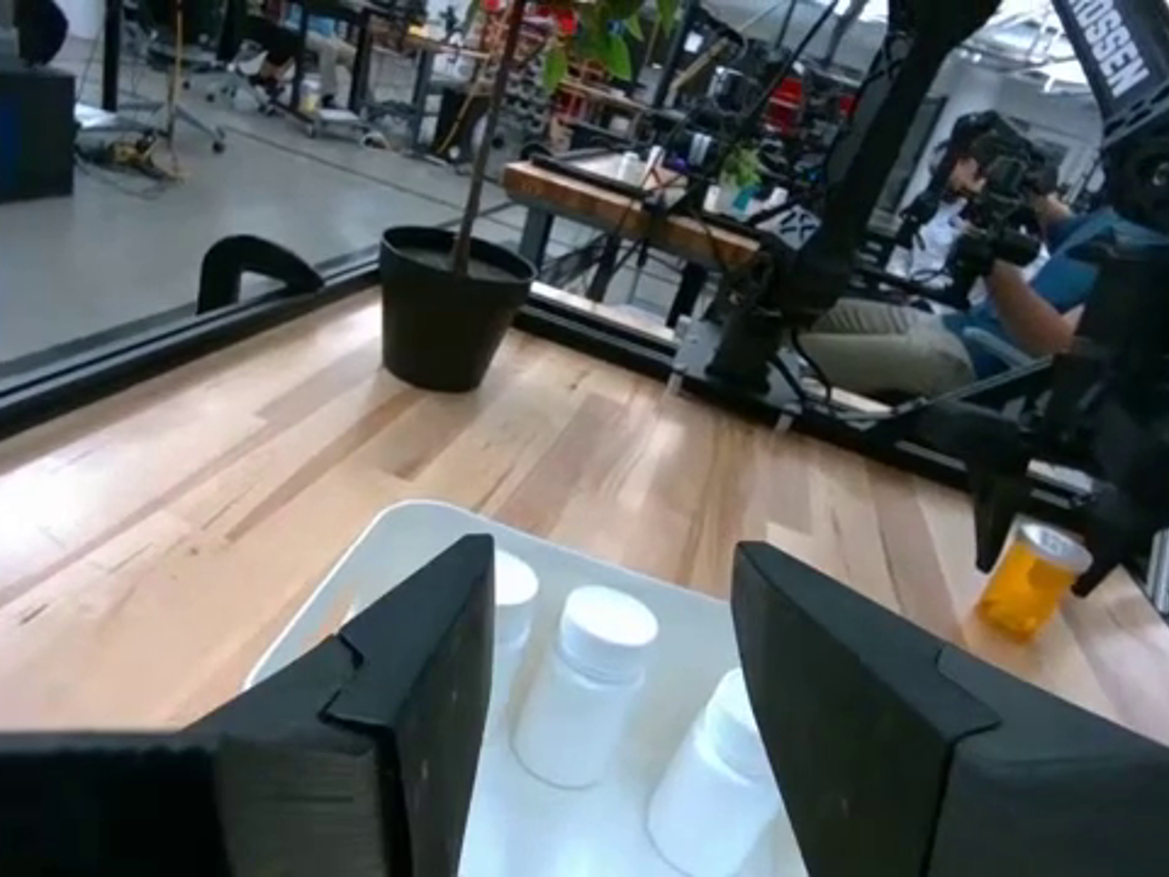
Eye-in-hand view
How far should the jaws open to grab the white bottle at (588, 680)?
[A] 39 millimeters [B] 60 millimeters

[A] 39 millimeters

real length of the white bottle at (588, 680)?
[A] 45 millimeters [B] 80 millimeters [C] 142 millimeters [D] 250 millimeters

[B] 80 millimeters

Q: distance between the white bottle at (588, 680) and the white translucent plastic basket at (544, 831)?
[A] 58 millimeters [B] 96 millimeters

[A] 58 millimeters

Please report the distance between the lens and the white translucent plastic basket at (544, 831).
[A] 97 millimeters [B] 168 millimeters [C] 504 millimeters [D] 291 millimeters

[D] 291 millimeters

